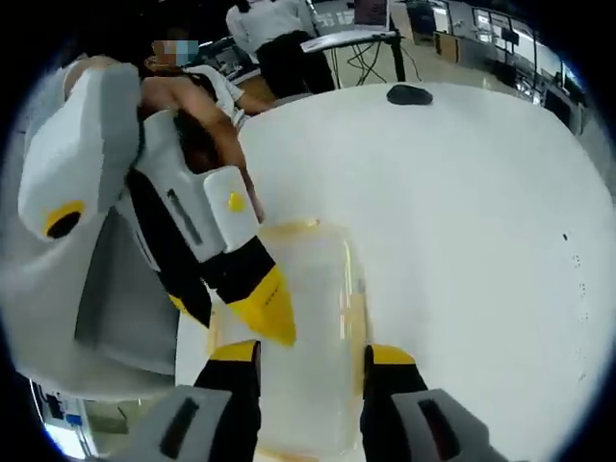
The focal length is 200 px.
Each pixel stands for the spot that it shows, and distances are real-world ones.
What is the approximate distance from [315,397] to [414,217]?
0.707ft

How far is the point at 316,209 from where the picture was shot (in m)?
0.25

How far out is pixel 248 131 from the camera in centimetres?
45.6

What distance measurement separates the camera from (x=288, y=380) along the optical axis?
0.557 feet

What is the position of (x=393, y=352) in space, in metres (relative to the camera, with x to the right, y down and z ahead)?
(0.042, 0.054, 0.085)

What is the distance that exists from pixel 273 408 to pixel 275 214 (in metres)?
0.24

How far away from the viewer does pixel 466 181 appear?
0.20 metres

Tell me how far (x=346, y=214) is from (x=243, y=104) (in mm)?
871

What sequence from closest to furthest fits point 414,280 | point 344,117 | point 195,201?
point 195,201 < point 414,280 < point 344,117

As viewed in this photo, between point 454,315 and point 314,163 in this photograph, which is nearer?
point 454,315

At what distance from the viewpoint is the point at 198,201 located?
6.5cm

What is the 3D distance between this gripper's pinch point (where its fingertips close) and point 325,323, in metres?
0.06

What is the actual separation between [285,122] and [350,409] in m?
0.52

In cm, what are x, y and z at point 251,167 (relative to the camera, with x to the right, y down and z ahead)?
(-11.0, -14.8, 35.5)

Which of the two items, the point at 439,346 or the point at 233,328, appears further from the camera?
the point at 233,328

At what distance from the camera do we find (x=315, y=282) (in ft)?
0.69

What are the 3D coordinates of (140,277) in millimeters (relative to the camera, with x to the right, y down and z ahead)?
(-286, 54, 250)

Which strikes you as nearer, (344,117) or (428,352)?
(428,352)

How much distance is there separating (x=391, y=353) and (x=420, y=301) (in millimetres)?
101

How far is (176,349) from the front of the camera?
230 millimetres

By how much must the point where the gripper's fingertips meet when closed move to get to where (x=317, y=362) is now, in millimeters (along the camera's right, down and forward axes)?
(-4, 56, 43)

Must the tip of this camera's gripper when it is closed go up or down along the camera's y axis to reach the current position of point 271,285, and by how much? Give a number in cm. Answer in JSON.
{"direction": "up", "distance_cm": 3.6}

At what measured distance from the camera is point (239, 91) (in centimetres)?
71.8

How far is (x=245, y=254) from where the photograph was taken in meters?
0.08

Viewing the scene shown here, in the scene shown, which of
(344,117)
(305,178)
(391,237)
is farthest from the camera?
(344,117)

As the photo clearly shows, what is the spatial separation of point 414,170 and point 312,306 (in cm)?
21.3

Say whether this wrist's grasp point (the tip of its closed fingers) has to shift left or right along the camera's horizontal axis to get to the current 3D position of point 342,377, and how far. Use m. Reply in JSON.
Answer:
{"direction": "right", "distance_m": 0.019}
